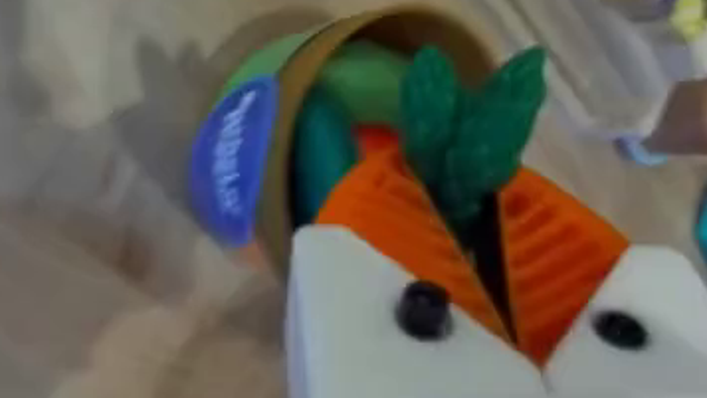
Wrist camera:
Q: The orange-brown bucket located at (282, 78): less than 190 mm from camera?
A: No.
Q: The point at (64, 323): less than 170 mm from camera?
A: No.
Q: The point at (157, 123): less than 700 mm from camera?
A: Yes.
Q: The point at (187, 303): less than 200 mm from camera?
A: No.
